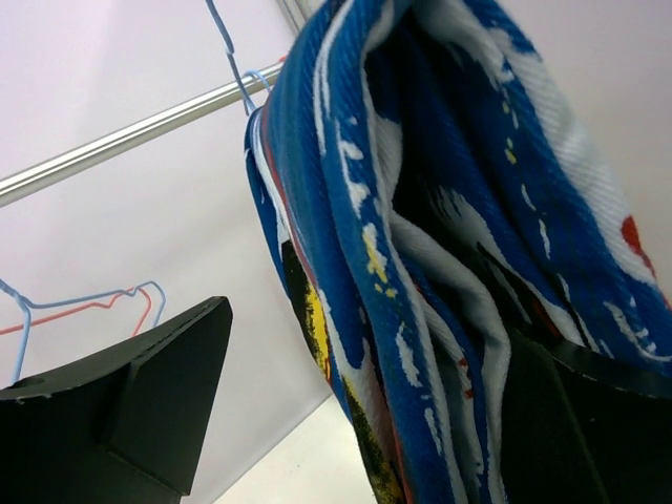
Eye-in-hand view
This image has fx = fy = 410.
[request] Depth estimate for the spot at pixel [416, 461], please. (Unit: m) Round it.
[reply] About 0.08 m.
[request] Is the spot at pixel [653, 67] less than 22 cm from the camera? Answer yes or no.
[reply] No.
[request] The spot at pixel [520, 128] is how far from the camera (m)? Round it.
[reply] About 0.08 m.
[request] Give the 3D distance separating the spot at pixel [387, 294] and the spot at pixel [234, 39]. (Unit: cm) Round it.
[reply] About 68 cm.
